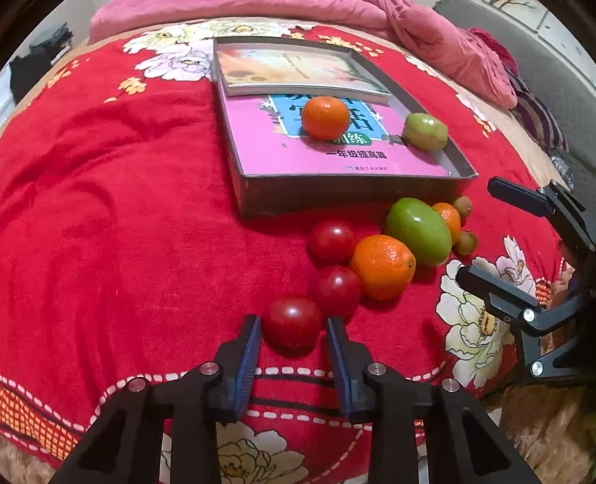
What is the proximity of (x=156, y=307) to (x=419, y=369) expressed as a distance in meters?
0.164

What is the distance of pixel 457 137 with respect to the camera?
289mm

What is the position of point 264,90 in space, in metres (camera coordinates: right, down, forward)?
(-0.033, -0.153, 0.212)

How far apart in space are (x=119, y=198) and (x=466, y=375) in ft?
0.950

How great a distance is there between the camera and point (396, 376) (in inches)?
2.76

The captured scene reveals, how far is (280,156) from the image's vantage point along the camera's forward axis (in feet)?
0.578

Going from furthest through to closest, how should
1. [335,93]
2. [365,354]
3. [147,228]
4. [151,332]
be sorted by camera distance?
[335,93]
[147,228]
[151,332]
[365,354]

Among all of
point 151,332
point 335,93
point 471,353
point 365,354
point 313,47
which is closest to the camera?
point 365,354

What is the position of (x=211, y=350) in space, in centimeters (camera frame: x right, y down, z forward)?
(-4.4, 5.4, 11.0)

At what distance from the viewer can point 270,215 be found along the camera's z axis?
15.3cm

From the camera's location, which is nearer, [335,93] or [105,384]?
[105,384]

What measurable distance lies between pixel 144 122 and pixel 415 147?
0.274m

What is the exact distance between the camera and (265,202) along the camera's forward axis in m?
0.143

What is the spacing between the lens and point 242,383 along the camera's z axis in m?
0.074

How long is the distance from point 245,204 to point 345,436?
0.151 m

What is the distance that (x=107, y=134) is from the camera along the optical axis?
0.528 ft

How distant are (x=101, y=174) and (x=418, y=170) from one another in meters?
0.281

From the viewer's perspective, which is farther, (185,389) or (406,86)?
(406,86)

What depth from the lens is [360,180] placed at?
0.146m

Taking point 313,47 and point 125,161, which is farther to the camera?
point 313,47

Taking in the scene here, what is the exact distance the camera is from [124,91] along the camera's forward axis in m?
0.180

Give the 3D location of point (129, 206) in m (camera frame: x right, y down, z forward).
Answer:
(-0.108, -0.025, 0.130)

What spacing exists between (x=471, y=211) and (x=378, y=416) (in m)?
0.235
